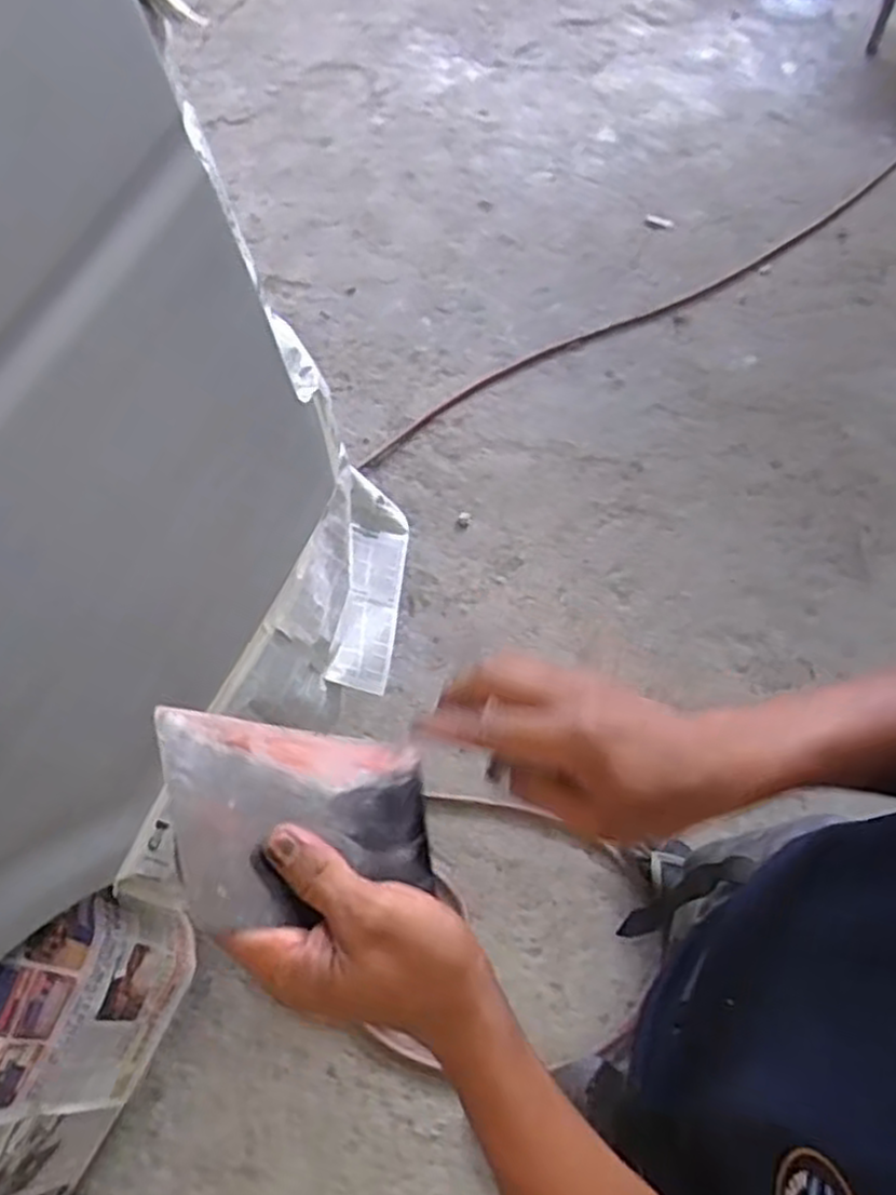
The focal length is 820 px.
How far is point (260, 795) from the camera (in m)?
0.380
